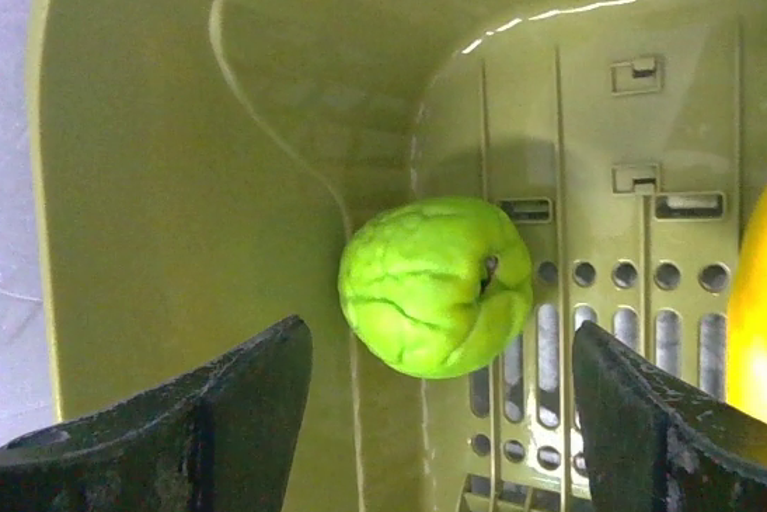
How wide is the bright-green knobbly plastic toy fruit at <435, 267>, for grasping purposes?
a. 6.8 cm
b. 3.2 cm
a.
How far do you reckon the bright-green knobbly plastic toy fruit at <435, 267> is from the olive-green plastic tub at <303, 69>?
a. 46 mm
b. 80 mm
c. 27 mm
b.
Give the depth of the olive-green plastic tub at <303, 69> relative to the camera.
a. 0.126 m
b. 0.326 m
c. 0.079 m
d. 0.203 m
d.
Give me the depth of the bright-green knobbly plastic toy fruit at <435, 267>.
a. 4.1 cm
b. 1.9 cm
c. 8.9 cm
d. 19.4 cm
d.
